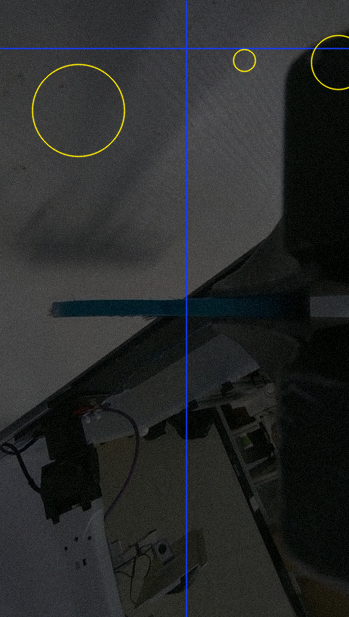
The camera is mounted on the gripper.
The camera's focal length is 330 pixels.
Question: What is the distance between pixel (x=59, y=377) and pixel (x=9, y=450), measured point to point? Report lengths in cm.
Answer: 32.1

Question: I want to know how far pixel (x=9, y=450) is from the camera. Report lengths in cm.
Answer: 62.9

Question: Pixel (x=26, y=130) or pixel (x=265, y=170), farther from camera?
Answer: pixel (x=265, y=170)

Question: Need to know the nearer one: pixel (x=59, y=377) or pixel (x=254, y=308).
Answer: pixel (x=254, y=308)

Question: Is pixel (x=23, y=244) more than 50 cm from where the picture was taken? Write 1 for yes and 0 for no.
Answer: 0

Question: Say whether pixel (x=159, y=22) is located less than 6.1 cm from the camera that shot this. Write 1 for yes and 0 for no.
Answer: 0

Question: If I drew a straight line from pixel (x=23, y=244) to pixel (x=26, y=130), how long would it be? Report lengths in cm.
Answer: 7.7

